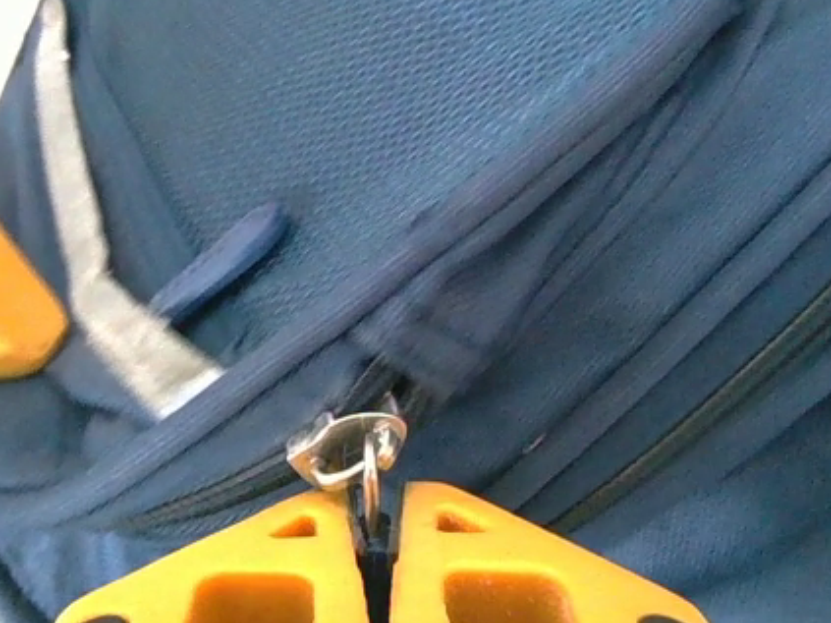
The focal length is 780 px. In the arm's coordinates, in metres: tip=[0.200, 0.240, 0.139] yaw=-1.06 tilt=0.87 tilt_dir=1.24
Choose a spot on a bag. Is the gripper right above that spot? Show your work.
Bag: at (653, 319)
Where the gripper would land: (455, 505)
Gap right in the image ≈ 0.027 m
Gap up in the image ≈ 0.025 m
Image right, in the arm's axes = (cos(yaw), sin(yaw)) = (cos(-1.06), sin(-1.06)) = (0.489, -0.872)
Image up, in the arm's axes = (-sin(yaw), cos(yaw)) = (0.872, 0.489)
Move = gap right × image right + gap up × image up = 0.027 × (0.489, -0.872) + 0.025 × (0.872, 0.489) = (0.035, -0.011) m
Goal = tip + move = (0.200, 0.240) + (0.035, -0.011) = (0.235, 0.229) m
Distance to move = √(0.035² + (-0.011)²) = 0.037 m
Lined up (within 0.02 m)? 0.037 ≥ 0.02, so no
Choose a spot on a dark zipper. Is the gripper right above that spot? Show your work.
Dark zipper: at (382, 378)
Where the gripper would land: (455, 505)
Gap right in the image ≈ 0.003 m
Gap up in the image ≈ 0.018 m
Image right, in the arm's axes = (cos(yaw), sin(yaw)) = (cos(-1.06), sin(-1.06)) = (0.489, -0.872)
Image up, in the arm's axes = (-sin(yaw), cos(yaw)) = (0.872, 0.489)
Move = gap right × image right + gap up × image up = 0.003 × (0.489, -0.872) + 0.018 × (0.872, 0.489) = (0.017, 0.006) m
Goal = tip + move = (0.200, 0.240) + (0.017, 0.006) = (0.217, 0.246) m
Distance to move = √(0.017² + 0.006²) = 0.018 m
Lined up (within 0.02 m)? 0.018 < 0.02, so yes
